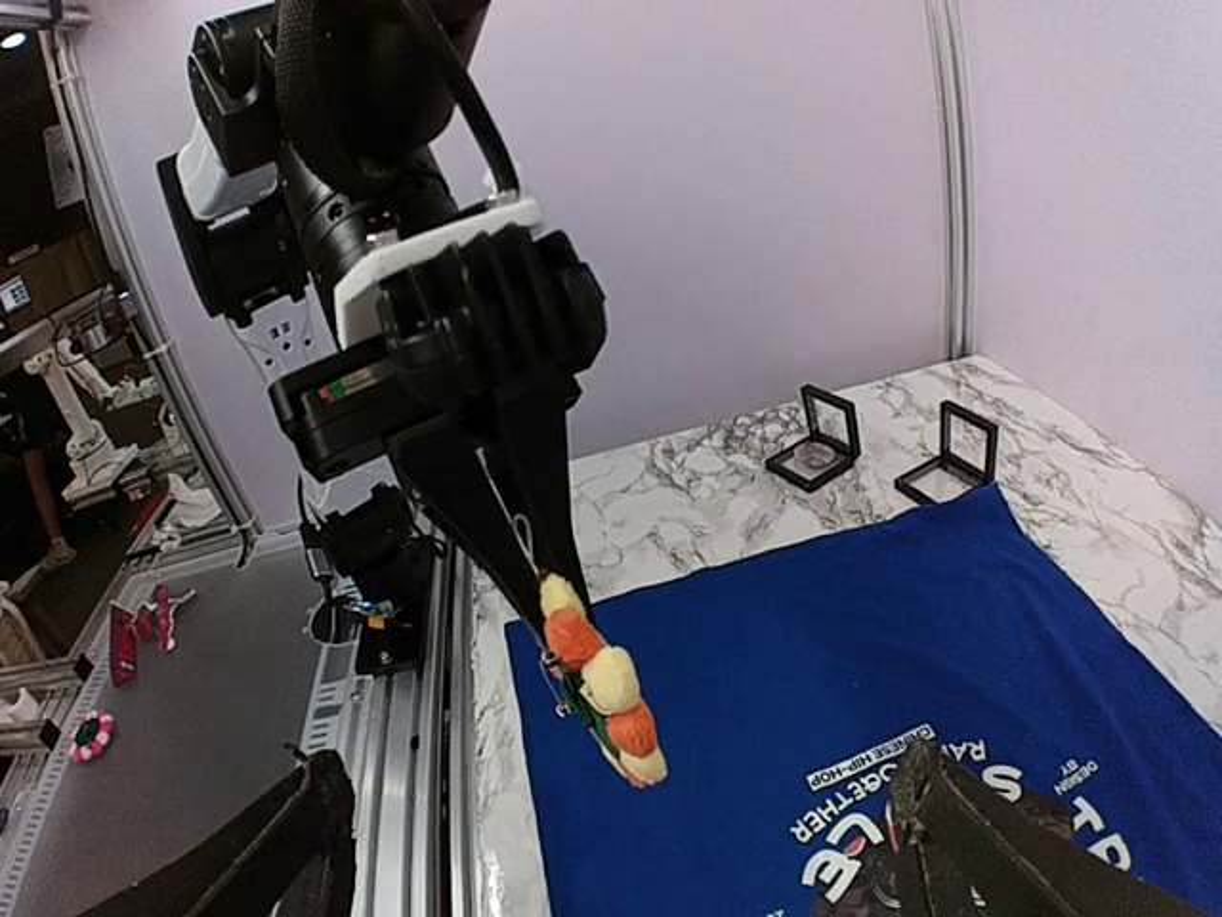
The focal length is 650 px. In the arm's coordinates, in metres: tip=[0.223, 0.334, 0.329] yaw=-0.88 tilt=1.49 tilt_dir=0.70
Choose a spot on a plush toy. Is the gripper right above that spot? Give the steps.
Plush toy: pixel (600, 679)
Where the gripper would land: below the image
Error right in the image ≈ -0.009 m
Error up in the image ≈ 0.053 m
Image right, in the arm's axes = (cos(yaw), sin(yaw)) = (cos(-0.88), sin(-0.88)) = (0.637, -0.771)
Image up, in the arm's axes = (-sin(yaw), cos(yaw)) = (0.771, 0.637)
Move = error right · image right + error up · image up = -0.009 · (0.637, -0.771) + 0.053 · (0.771, 0.637) = (0.035, 0.041) m
Target = tip + move = (0.223, 0.334) + (0.035, 0.041) = (0.258, 0.375) m
Length of the move = √(0.035² + 0.041²) = 0.054 m
Lined up (within 0.02 m)? 0.054 ≥ 0.02, so no
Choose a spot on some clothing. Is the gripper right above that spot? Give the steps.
Clothing: pixel (795, 663)
Where the gripper would land: below the image
Error right in the image ≈ 0.081 m
Error up in the image ≈ 0.268 m
Image right, in the arm's axes = (cos(yaw), sin(yaw)) = (cos(-0.88), sin(-0.88)) = (0.637, -0.771)
Image up, in the arm's axes = (-sin(yaw), cos(yaw)) = (0.771, 0.637)
Move = error right · image right + error up · image up = 0.081 · (0.637, -0.771) + 0.268 · (0.771, 0.637) = (0.258, 0.108) m
Target = tip + move = (0.223, 0.334) + (0.258, 0.108) = (0.481, 0.442) m
Length of the move = √(0.258² + 0.108²) = 0.280 m
Lined up (within 0.02 m)? 0.280 ≥ 0.02, so no
